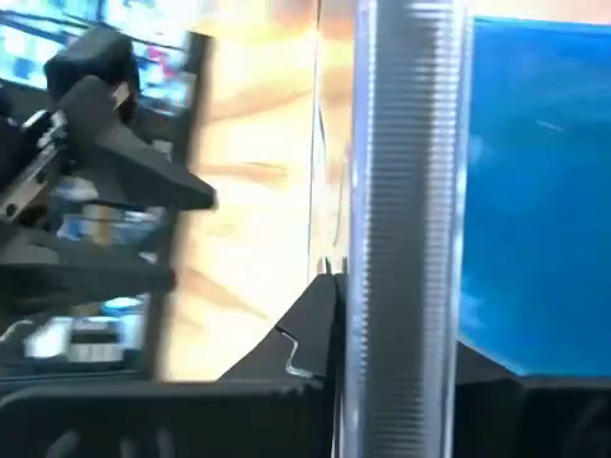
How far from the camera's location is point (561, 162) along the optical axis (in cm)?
15.7

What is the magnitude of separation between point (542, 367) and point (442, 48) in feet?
0.488

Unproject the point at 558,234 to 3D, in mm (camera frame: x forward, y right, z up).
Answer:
(156, 97, -2)

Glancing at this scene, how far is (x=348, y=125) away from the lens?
284mm

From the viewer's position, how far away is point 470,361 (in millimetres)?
62

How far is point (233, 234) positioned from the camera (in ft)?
1.361

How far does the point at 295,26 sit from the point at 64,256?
293 mm

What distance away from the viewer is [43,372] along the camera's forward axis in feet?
1.662

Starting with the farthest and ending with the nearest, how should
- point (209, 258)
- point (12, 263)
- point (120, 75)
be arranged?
point (209, 258) > point (120, 75) > point (12, 263)

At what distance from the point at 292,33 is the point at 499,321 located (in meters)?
0.304

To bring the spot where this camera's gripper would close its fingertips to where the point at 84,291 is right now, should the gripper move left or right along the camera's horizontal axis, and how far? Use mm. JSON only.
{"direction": "left", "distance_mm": 96}

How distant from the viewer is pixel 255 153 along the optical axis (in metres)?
0.400

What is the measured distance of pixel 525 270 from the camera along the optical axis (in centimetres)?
16.3

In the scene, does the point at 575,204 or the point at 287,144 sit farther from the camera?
the point at 287,144

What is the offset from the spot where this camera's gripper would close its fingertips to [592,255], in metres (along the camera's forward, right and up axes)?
(0.039, 0.093, 0.009)

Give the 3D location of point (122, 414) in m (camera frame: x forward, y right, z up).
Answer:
(0.034, -0.015, -0.015)

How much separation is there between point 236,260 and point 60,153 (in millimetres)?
230

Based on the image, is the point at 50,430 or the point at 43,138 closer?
the point at 50,430

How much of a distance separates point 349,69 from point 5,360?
0.512 meters

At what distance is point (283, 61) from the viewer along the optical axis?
0.375m

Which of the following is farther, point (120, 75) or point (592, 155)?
point (120, 75)

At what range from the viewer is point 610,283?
14.4 centimetres

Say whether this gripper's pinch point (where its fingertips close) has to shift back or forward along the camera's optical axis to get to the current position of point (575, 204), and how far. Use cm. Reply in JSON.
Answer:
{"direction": "forward", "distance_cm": 4.4}

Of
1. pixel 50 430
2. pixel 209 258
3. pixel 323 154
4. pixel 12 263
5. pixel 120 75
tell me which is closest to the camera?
pixel 50 430

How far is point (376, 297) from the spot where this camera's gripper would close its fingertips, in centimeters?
5.5

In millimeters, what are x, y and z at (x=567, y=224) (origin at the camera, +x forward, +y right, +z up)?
(155, 99, 2)

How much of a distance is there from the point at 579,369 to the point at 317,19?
11.94 inches
